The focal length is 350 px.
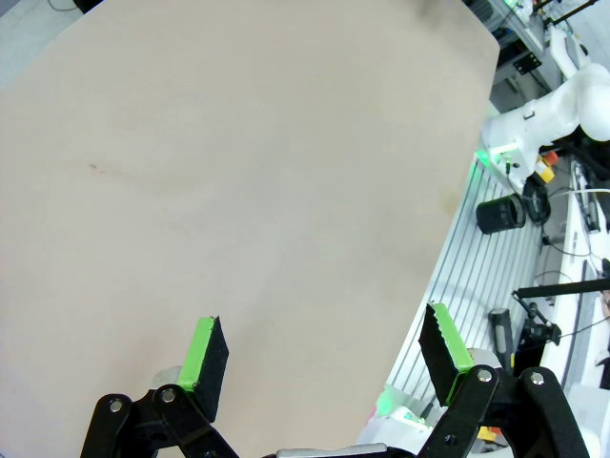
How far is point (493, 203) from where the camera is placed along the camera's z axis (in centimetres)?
73.4

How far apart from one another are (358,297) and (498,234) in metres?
0.581

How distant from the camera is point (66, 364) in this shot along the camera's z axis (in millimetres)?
269

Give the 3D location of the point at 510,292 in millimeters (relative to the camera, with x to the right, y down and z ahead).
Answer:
(540, 153, 789)

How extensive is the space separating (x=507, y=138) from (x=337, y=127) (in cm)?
60.8

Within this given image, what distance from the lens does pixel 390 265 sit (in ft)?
1.475

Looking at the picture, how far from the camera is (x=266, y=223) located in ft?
1.263

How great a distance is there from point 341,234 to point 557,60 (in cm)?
134.0

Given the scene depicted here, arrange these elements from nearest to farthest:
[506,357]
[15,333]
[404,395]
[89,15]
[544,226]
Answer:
1. [15,333]
2. [89,15]
3. [404,395]
4. [506,357]
5. [544,226]

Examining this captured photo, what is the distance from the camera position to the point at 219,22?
40.2 centimetres

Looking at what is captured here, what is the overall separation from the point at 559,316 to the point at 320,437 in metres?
0.747

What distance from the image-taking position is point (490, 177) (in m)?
0.830

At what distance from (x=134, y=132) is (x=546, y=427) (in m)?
0.405

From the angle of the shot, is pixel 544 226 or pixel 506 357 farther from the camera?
pixel 544 226

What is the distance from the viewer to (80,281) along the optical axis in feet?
0.955

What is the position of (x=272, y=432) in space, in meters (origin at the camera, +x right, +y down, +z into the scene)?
(-0.037, 0.223, 0.344)

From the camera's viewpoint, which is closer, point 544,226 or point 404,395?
point 404,395

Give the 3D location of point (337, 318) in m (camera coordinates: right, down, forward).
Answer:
(0.040, 0.100, 0.404)

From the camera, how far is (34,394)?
9.67 inches

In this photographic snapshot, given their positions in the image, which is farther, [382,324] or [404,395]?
[404,395]

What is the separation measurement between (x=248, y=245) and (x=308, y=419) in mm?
214

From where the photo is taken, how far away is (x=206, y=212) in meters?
0.359

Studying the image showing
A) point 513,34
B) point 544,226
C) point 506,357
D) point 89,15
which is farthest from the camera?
point 513,34
